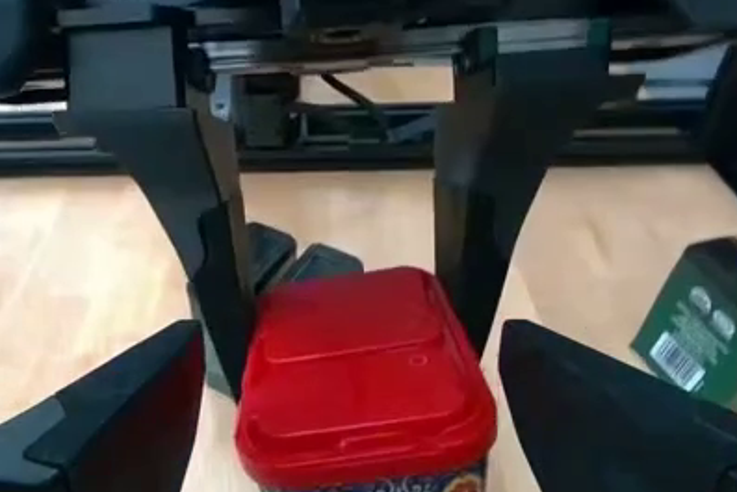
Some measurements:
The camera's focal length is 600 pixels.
Query: What's the fingertip-to-target distance if the target is the dark green box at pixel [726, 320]?
Result: 0.261m
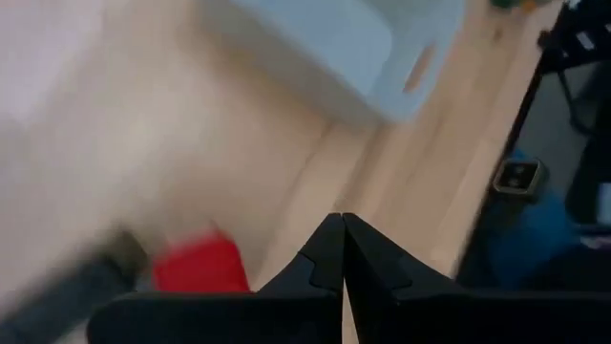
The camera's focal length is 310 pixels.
Query: What's the fingertip-to-target distance if the target is the blurred red spice box at pixel [196, 265]?
Result: 0.100m
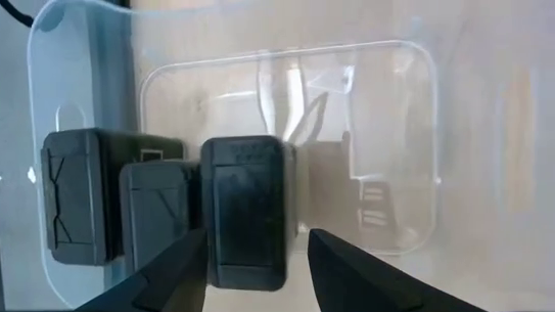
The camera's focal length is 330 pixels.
Query: What's the fingertip-to-target distance if the target is the black boxy spice at pixel [246, 209]?
Result: 0.014m
